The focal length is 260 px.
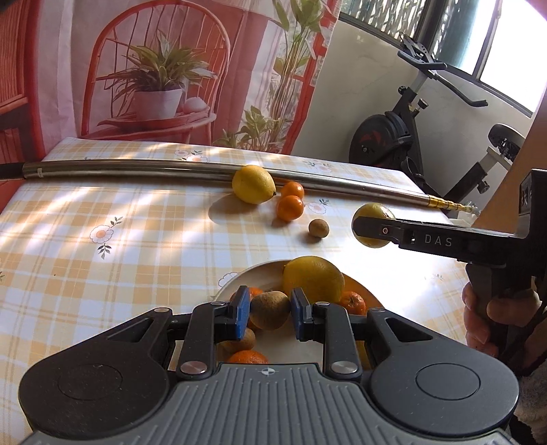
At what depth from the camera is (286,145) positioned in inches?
45.19

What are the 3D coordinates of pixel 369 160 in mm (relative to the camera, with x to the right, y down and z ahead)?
(572, -404, 1338)

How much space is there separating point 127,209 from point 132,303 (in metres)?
0.14

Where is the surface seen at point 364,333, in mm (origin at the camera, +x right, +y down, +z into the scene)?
(39, 41, 93)

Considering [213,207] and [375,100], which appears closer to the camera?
[213,207]

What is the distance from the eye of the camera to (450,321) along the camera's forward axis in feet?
0.96

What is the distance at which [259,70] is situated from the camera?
29.30 inches

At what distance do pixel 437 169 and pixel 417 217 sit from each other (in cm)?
96.8

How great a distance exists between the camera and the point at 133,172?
34.7cm

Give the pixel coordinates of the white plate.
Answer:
(239, 279)

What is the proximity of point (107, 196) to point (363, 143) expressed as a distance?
56.04 inches

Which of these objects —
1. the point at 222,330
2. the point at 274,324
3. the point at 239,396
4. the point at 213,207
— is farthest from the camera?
the point at 213,207

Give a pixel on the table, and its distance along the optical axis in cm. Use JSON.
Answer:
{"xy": [136, 246], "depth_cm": 26.8}

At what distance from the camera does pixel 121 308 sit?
21.0 cm

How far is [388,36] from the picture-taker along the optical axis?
118.2 centimetres

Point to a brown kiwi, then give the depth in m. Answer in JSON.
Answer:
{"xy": [269, 309], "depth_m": 0.135}

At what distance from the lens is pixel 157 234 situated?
291 mm

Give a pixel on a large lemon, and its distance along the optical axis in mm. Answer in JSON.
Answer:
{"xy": [313, 279], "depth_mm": 235}

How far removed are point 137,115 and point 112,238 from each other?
17.75 inches

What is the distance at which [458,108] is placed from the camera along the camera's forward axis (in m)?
0.99

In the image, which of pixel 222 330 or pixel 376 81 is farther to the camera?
pixel 376 81
